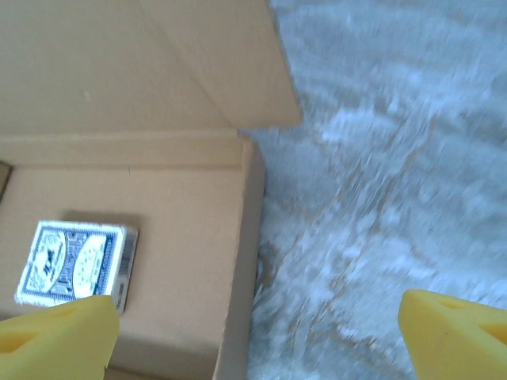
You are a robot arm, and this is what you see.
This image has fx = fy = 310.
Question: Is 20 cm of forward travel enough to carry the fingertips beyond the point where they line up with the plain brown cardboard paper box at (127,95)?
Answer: yes

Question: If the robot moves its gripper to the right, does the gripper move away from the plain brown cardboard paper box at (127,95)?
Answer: yes

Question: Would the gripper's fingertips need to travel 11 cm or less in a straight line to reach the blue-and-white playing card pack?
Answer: no

